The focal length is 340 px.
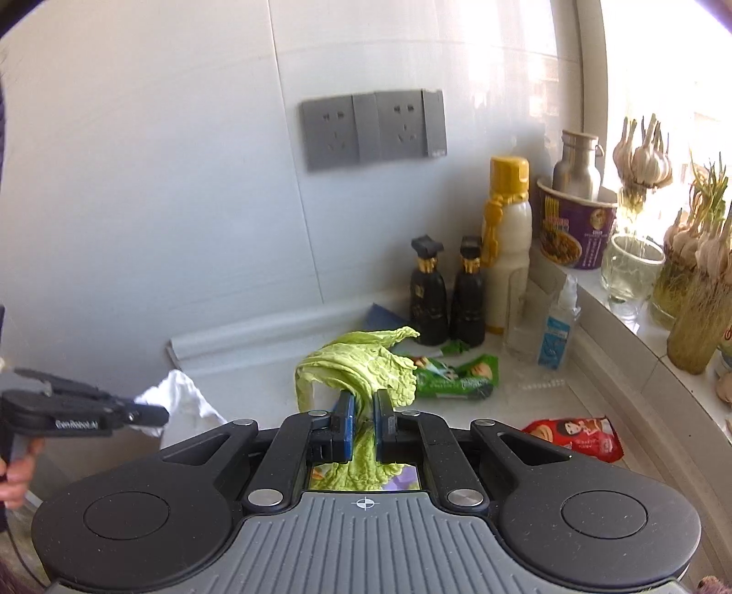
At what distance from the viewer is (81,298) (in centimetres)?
39.6

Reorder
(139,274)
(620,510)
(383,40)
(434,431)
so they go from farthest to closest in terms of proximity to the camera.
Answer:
(139,274) → (383,40) → (434,431) → (620,510)

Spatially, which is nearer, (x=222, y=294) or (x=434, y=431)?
(x=434, y=431)

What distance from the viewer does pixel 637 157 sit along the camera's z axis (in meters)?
0.263

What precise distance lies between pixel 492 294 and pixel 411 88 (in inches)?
11.50

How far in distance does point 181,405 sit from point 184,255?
23.4 centimetres

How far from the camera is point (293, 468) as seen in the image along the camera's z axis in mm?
64

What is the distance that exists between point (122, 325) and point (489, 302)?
557 millimetres

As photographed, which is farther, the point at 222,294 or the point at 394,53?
the point at 222,294

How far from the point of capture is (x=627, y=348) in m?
0.312

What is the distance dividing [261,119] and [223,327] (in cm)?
30.0

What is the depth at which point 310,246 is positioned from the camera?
0.447 meters

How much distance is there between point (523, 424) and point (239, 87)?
0.515 metres

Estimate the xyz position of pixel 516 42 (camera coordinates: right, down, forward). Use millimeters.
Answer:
(204, -372, 325)

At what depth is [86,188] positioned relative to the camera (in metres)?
0.319

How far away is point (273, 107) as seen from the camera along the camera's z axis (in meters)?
0.335

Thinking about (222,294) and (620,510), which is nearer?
(620,510)

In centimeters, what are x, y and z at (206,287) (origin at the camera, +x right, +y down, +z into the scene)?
(-22.6, -3.7, 44.4)

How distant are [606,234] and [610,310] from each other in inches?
4.44

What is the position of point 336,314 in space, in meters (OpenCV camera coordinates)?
(-0.045, 0.001, 0.500)

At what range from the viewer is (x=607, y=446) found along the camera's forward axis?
269 millimetres

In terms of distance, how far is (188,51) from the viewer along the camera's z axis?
26.7cm

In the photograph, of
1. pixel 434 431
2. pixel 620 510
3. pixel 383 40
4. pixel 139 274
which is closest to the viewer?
pixel 620 510
